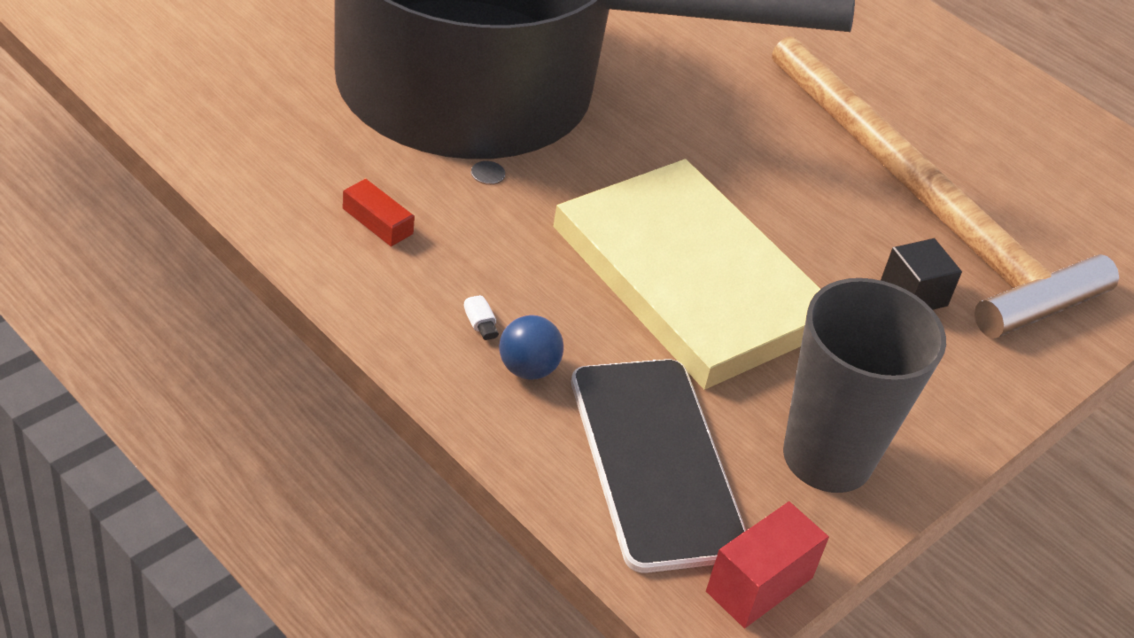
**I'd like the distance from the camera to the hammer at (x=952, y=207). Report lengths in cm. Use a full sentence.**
The range from the camera to the hammer at (x=952, y=207) is 112.9 cm.

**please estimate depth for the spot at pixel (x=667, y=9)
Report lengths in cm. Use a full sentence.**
The spot at pixel (x=667, y=9) has a depth from the camera of 110.2 cm.

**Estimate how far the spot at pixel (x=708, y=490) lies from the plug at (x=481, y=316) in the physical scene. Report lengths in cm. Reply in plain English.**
Straight-line distance, the plug at (x=481, y=316) to the spot at pixel (x=708, y=490): 18.6 cm.

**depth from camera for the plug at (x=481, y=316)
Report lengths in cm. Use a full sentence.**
The distance between the lens and the plug at (x=481, y=316) is 100.8 cm.

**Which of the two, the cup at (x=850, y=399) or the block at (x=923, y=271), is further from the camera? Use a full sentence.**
Between the cup at (x=850, y=399) and the block at (x=923, y=271), the greater distance from the camera belongs to the block.

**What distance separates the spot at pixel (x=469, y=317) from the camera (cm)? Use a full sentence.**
The distance from the camera to the spot at pixel (x=469, y=317) is 101.5 cm.

